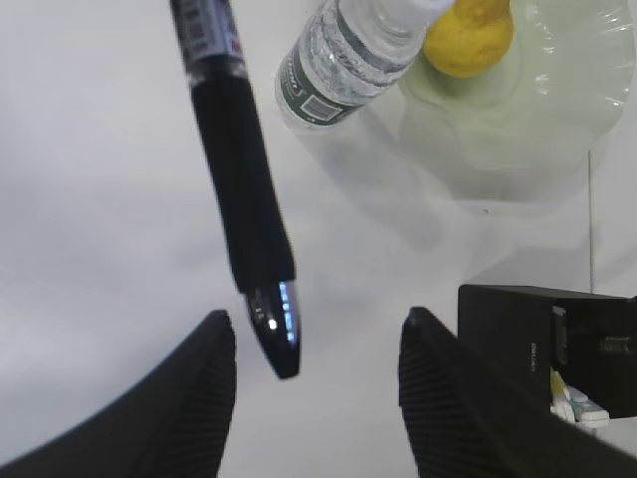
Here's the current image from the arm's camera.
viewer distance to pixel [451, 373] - 9 centimetres.
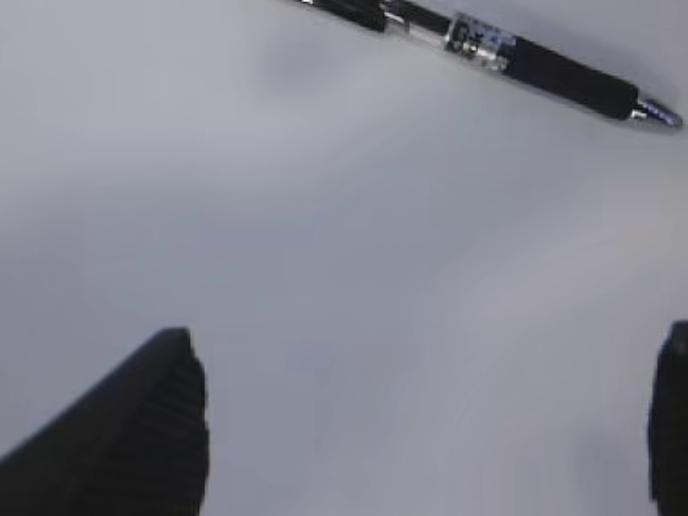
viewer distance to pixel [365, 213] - 26 centimetres.
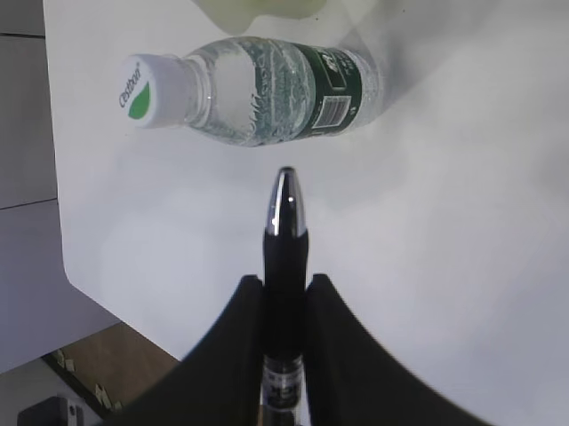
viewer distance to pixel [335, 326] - 9 centimetres.
